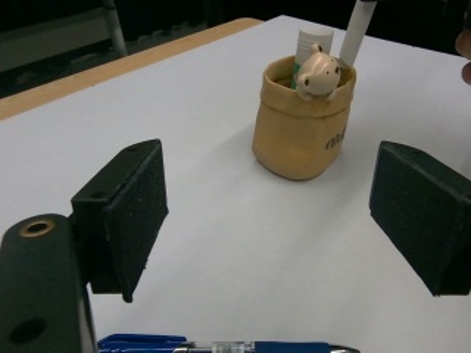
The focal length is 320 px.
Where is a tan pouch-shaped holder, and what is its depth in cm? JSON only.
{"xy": [300, 125], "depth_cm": 23.6}
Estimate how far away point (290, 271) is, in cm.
20.5
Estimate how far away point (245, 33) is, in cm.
54.0
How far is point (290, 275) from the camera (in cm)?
20.3
